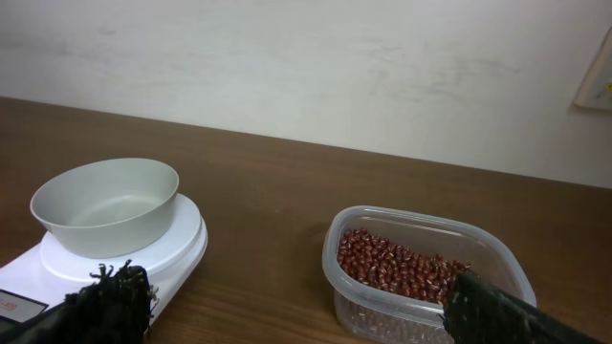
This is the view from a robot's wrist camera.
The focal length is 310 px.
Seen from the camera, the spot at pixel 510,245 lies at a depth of 395 mm.
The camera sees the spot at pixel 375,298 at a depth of 221 mm.
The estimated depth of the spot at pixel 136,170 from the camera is 342 mm.
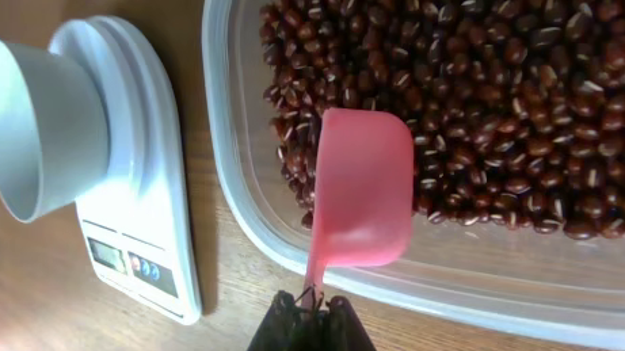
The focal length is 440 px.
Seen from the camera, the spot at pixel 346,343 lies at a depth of 71 mm.
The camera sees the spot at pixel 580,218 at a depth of 122 mm.
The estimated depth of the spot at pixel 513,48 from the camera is 121 mm.
